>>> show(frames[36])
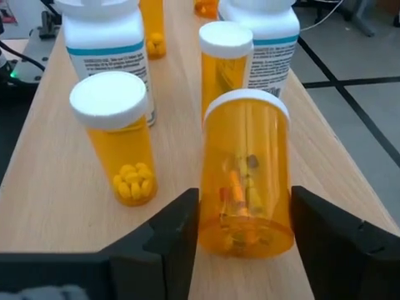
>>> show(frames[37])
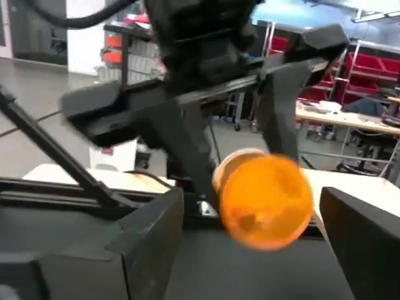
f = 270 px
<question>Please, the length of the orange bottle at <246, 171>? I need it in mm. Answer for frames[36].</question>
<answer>around 68 mm</answer>
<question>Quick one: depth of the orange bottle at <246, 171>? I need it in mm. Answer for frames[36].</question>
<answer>around 98 mm</answer>
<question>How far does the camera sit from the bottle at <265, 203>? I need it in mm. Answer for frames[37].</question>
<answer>around 116 mm</answer>
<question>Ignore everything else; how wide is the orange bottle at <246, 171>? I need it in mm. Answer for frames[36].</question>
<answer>around 34 mm</answer>
